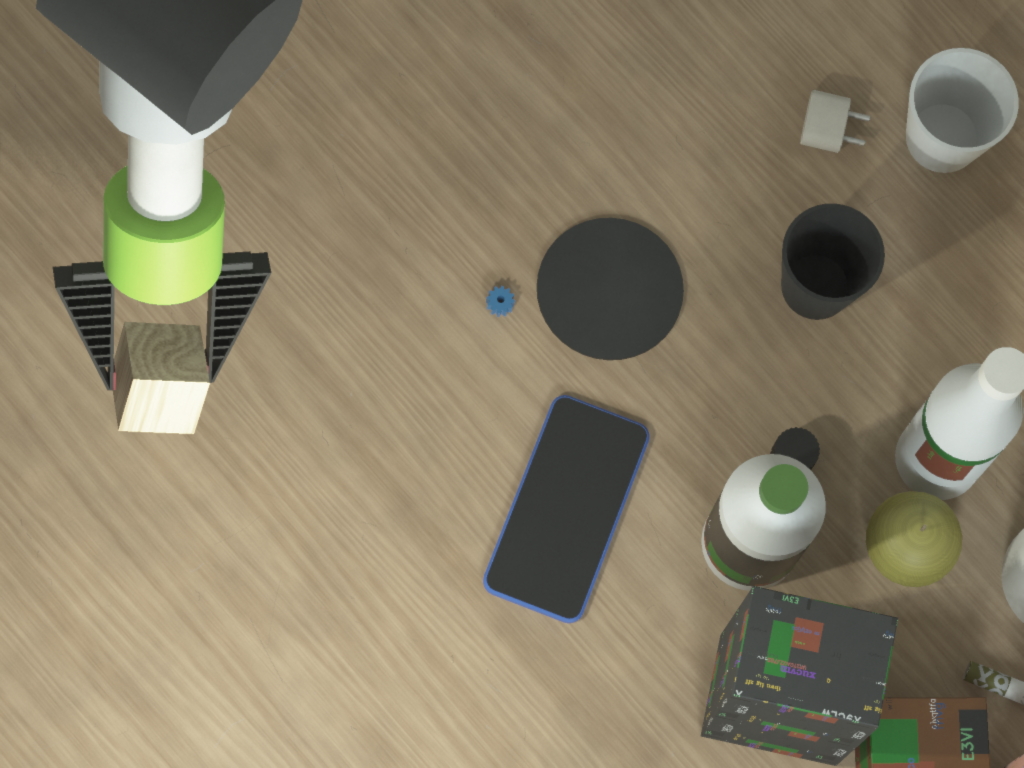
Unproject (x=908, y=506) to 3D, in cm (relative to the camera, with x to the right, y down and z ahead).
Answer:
(26.6, 8.2, 215.5)

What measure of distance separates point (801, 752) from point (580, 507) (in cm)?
22.4

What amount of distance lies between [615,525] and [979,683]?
268 mm

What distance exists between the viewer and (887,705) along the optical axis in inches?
83.08

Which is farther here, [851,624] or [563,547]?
[563,547]

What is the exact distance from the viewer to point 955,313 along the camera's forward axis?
2251 millimetres

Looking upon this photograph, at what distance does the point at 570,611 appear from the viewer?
2171 millimetres

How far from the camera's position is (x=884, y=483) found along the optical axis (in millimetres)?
2216

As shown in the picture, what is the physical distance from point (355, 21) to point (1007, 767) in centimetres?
69.3

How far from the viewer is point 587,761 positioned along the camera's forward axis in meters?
2.154

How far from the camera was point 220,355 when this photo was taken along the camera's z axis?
1952mm

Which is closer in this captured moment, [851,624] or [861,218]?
[851,624]

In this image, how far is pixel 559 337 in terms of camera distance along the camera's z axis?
87.59 inches

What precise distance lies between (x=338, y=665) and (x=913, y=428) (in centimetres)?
41.8

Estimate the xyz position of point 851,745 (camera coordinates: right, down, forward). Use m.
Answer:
(0.220, 0.234, 2.077)

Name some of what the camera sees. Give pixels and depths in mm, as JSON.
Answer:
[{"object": "plug", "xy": [828, 122], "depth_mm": 2264}, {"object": "cap", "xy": [798, 446], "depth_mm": 2194}]

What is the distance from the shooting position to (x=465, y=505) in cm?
219.4
